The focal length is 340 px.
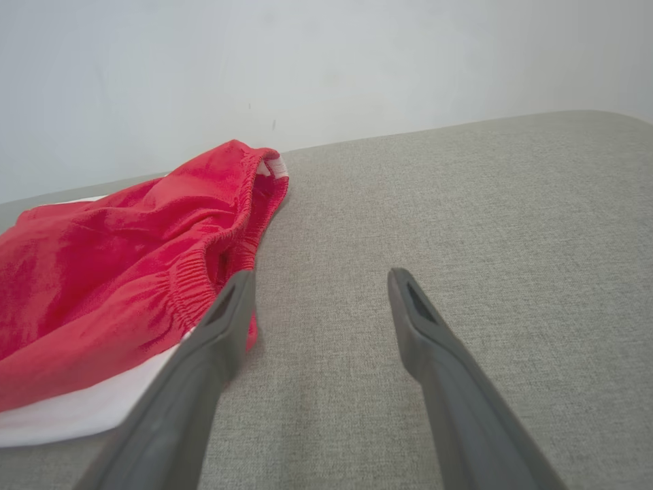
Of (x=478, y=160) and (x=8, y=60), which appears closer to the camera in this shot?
(x=478, y=160)

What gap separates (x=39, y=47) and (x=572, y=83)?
868 millimetres

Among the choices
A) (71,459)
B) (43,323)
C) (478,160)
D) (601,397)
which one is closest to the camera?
(601,397)

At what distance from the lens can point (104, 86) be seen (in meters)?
0.579

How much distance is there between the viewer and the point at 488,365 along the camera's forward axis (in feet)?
0.490

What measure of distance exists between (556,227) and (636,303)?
0.069 metres

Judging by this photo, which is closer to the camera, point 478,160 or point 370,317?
point 370,317

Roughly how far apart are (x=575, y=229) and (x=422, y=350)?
196mm

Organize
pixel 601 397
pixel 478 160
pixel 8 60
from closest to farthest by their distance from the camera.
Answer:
1. pixel 601 397
2. pixel 478 160
3. pixel 8 60

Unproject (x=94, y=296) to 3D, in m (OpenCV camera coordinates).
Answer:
(-0.151, 0.033, 0.214)

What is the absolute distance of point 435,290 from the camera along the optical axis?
18.8cm

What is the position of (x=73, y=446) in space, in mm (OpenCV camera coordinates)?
(-135, 107, 166)

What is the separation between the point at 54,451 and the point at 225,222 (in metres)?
0.167

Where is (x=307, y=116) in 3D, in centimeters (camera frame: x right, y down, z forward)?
(-3.2, -22.1, 59.0)

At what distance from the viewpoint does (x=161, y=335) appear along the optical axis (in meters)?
0.179

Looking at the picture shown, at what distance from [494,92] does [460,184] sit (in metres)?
0.374

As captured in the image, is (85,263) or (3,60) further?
(3,60)

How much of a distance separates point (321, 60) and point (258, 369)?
0.517m

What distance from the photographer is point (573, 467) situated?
0.373ft

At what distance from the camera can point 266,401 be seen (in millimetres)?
155

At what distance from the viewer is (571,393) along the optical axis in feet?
0.438

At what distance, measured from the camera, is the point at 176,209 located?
0.799ft

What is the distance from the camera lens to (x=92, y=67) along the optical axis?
0.564 meters
